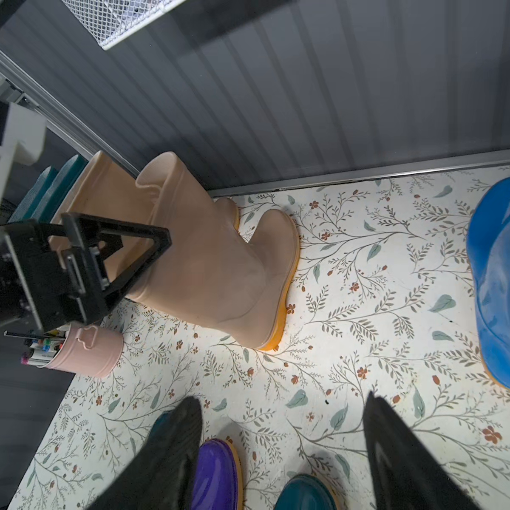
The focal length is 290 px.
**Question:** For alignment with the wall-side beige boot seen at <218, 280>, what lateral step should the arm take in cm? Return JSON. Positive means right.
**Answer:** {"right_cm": -8.5}

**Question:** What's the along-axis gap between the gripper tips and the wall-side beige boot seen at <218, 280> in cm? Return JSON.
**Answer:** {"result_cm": 23.2}

